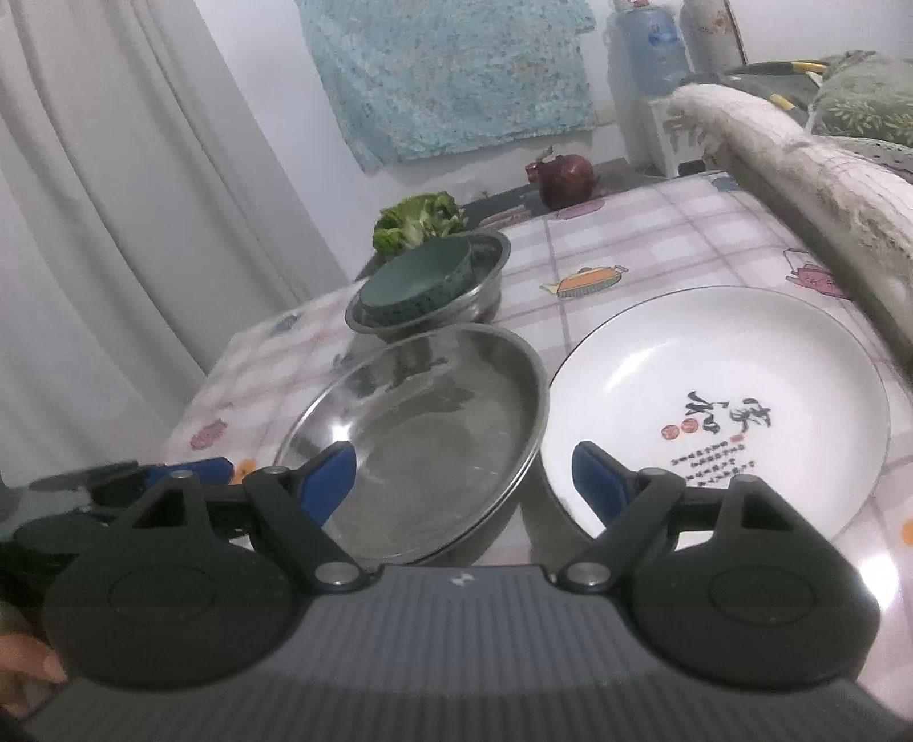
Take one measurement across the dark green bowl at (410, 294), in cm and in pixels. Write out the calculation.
Actual size ≈ 10.3 cm
Edge pixels: (363, 309), (471, 255)
Size in the image = √((471 - 363)² + (309 - 255)²) = 121 px
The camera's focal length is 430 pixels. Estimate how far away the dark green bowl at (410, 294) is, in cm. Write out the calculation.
Distance = focal length × actual size / size in the image = 430 × 10.3 / 121 = 36.6 cm
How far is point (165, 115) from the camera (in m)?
1.230
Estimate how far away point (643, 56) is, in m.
1.332
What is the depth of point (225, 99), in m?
1.339
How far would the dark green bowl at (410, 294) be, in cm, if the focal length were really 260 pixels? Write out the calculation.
Distance = focal length × actual size / size in the image = 260 × 10.3 / 121 = 22.1 cm
